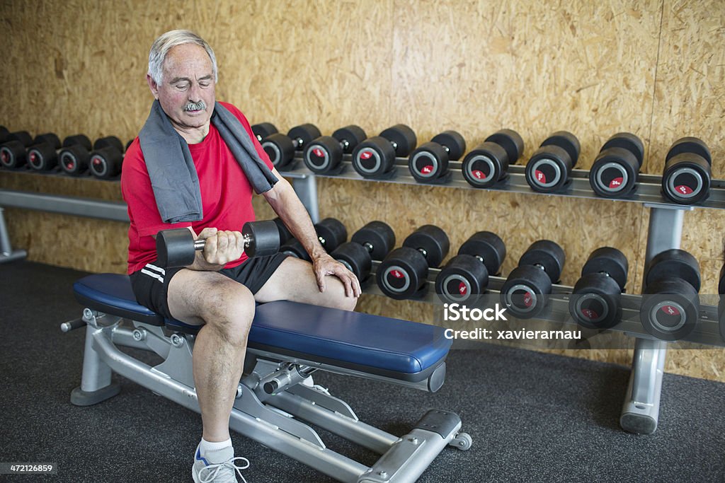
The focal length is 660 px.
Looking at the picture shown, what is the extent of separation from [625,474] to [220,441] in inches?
48.2

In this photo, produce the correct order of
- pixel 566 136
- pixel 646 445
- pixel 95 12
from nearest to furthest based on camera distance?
pixel 646 445, pixel 566 136, pixel 95 12

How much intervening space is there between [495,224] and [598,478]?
126cm

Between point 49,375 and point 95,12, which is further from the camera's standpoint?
point 95,12

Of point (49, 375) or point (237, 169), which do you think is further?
point (49, 375)

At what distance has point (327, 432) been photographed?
2.23 m

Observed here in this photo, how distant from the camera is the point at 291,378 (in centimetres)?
207

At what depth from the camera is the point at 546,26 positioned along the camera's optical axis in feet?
8.80

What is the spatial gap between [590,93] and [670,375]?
4.02 ft

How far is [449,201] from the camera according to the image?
302cm

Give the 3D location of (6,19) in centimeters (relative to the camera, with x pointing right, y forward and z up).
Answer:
(-219, 405, 137)

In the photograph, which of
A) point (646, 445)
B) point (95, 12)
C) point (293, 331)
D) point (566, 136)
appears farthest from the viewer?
point (95, 12)

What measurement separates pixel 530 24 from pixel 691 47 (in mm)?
614

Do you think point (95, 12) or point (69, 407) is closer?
point (69, 407)

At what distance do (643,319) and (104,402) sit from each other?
77.2 inches

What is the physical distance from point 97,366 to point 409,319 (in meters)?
1.48

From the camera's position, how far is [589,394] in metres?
2.58

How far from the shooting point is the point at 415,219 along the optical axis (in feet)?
10.2

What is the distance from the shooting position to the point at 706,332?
87.5 inches

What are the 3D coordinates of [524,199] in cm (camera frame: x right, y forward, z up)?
(71, 288, 19)

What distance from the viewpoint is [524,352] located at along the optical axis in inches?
117

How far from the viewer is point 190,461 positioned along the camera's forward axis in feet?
6.75

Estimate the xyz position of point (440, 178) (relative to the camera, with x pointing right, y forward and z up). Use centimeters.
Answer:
(32, 269, 26)
